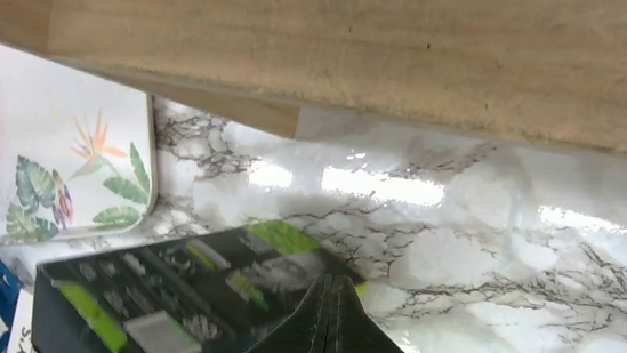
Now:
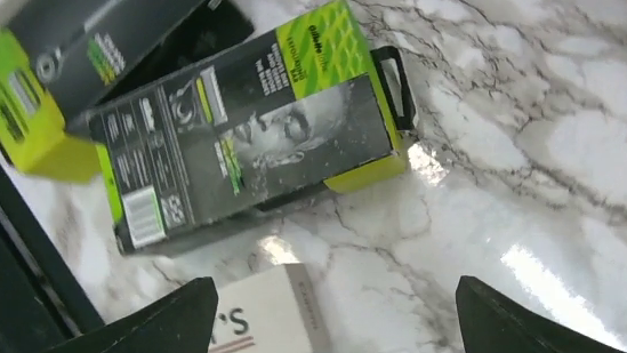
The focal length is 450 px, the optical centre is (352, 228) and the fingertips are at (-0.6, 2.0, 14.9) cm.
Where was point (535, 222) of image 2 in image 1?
[441, 328]
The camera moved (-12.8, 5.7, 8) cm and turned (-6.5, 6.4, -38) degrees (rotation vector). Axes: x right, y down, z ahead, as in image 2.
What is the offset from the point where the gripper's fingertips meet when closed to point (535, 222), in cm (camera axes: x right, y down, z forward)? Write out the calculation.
Same point in image 1: (441, 328)
Lens distortion: small
Without the rotation = (441, 328) rotated by (6.5, -6.4, 38) degrees = (330, 295)
Parallax in x = 330 - 535 = -205 px
Pixels from centre = 330 - 352 = -22 px
Depth = (focal length · move right - pixels from centre · move ahead) / parallax = (450 · (-12.8) - (-22) · 8) / (-205) = (-5760 - (-176)) / (-205) = -5584 / (-205) = 27.2 cm
Right of the camera = (x - centre x) · depth / focal length = (535 - 352) · 27.2 / 450 = 11.1 cm
Down from the camera = (y - centre y) · depth / focal length = (222 - 228) · 27.2 / 450 = -0.4 cm
Offset = (right, down, depth) - fingertips = (11.1, -0.4, 27.2) - (-0.6, 2.0, 14.9) = (11.7, -2.4, 12.3) cm
Would the fingertips close on that exact spot? no
